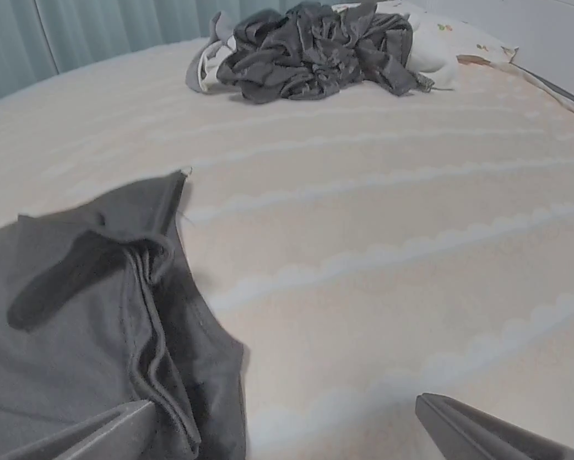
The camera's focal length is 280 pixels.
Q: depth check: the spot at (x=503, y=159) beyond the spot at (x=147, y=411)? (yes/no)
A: yes
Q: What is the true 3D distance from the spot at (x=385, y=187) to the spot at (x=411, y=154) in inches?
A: A straight line from the spot at (x=385, y=187) to the spot at (x=411, y=154) would be 2.8 inches long.
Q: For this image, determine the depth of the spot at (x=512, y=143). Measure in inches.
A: Looking through the camera, the spot at (x=512, y=143) is about 11.7 inches away.
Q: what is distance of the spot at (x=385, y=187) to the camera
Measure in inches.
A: Measured from the camera, the spot at (x=385, y=187) is 8.8 inches away.
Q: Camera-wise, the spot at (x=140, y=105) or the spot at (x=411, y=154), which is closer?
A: Between the spot at (x=140, y=105) and the spot at (x=411, y=154), the one that comes first in depth is the spot at (x=411, y=154).
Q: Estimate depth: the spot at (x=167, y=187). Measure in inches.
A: In camera coordinates, the spot at (x=167, y=187) has a depth of 7.9 inches.
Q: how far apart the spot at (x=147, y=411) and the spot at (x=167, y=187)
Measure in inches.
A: The actual distance between the spot at (x=147, y=411) and the spot at (x=167, y=187) is close to 6.3 inches.
